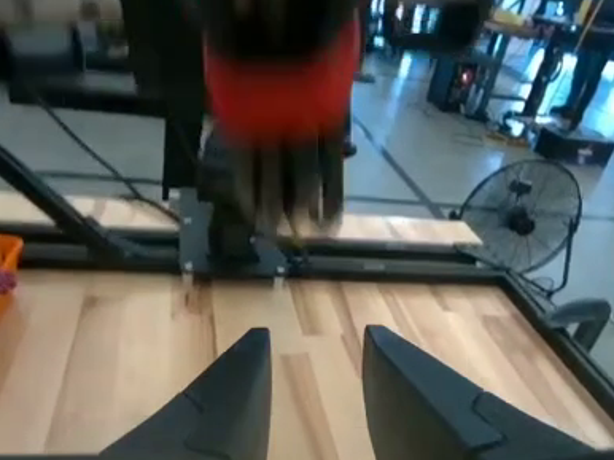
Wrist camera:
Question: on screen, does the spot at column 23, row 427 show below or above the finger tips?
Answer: below

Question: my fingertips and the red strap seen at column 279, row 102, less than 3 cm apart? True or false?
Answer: false

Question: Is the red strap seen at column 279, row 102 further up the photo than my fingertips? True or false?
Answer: true

